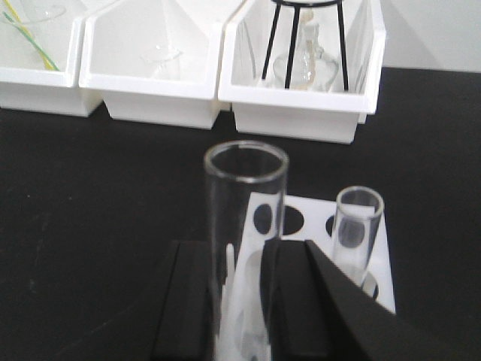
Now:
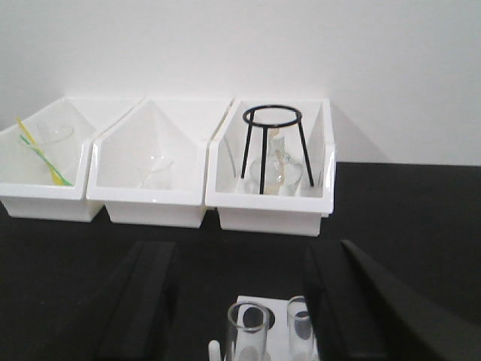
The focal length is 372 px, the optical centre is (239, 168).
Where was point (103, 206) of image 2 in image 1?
[101, 101]
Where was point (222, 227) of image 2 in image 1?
[238, 129]
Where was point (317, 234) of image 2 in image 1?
[351, 141]
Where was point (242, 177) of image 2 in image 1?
[263, 79]
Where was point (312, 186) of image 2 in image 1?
[346, 90]
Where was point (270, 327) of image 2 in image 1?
[298, 229]
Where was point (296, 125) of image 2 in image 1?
[335, 7]
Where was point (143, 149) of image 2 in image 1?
[149, 39]
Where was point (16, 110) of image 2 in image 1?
out of view
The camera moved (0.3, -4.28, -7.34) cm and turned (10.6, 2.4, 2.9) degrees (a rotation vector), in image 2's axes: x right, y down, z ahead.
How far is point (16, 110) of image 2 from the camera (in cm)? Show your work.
In image 1: out of view, so can't triangulate
Depth ≈ 71.5 cm
